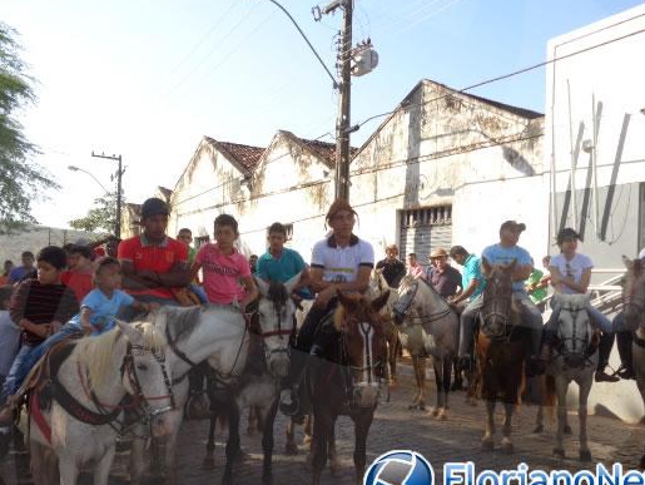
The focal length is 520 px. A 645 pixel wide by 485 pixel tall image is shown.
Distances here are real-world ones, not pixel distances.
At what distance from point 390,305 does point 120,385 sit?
5.47m

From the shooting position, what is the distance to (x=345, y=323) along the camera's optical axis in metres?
3.69

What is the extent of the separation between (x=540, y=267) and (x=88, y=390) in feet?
26.3

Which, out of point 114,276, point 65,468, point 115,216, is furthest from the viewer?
point 115,216

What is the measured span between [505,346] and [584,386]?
0.87 meters

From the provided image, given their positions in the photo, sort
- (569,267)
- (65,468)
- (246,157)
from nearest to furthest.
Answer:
1. (65,468)
2. (569,267)
3. (246,157)

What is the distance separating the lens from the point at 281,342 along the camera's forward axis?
3.93 metres

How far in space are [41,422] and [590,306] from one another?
513 centimetres

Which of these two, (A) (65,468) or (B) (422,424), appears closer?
(A) (65,468)

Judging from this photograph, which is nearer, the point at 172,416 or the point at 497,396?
the point at 172,416

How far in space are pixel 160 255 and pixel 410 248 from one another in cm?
890

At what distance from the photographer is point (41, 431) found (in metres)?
3.43

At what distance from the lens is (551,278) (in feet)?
19.8

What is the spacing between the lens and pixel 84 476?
191 inches

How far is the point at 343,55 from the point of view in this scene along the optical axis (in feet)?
27.0

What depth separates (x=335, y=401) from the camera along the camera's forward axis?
12.9 ft

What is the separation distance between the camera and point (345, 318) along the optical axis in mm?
3717

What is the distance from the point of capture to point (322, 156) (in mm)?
14347

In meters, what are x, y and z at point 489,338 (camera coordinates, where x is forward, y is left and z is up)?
(5.68, -1.83, -1.06)

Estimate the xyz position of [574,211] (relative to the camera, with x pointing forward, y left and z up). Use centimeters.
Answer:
(824, -400, 50)

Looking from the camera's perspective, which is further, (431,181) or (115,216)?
(115,216)

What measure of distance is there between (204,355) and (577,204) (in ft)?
22.0

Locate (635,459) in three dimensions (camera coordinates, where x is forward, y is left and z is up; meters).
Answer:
(5.23, -3.20, -2.21)
